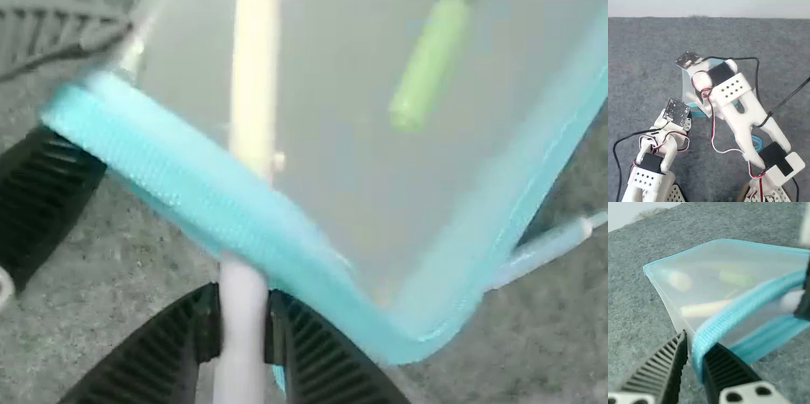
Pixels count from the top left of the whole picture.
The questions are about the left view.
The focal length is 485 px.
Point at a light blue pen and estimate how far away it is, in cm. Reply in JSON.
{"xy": [553, 242], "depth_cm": 22.7}
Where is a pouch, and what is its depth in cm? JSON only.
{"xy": [354, 128], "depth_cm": 20.3}
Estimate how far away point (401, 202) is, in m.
0.210
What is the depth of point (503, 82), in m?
0.200
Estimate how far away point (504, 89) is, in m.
0.201
